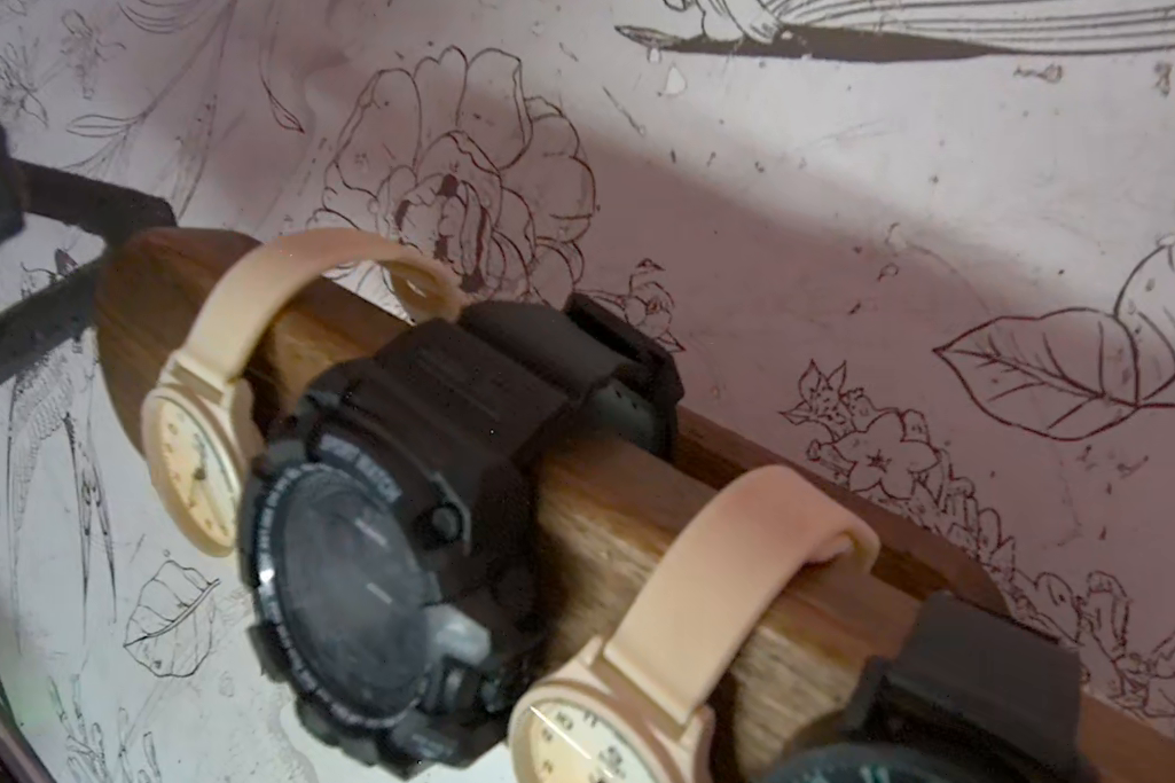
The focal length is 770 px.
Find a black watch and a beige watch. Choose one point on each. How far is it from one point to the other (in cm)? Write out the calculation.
Black watch: at (385, 518), depth ~ 10.0 cm
Beige watch: at (615, 719), depth ~ 9.5 cm
Gap in the image plane ~ 3.8 cm
Depth gap = 10.0 - 9.5 = 0.5 cm
Straight-line distance = sqrt(gap in the image plane**2 + depth gap**2) = sqrt(3.8**2 + 0.5**2) = 3.8 cm
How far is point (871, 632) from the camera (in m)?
0.095
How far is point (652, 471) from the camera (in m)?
0.111
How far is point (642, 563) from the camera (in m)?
0.102
